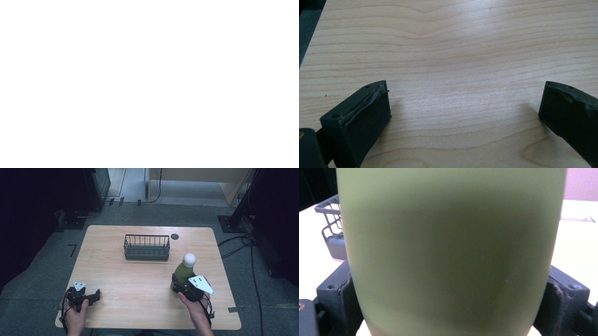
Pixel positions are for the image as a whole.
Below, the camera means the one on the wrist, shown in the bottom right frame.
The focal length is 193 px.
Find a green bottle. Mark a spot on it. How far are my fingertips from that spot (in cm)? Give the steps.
Where the fingertips would meet: pixel (441, 262), depth ≈ 11.2 cm
Green bottle: pixel (451, 247), depth ≈ 4.7 cm
Ahead = object depth − fingertip depth = 4.7 − 11.2 = -6.5 cm
Right of the fingertips ≈ -0.3 cm
Down from the fingertips ≈ -0.7 cm
Total distance = √(ahead² + right² + down²) = √((-6.5)² + (-0.3)² + (-0.7)²) = 6.5 cm
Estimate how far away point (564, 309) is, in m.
0.067
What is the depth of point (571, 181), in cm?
137.1
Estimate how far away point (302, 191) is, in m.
1.233
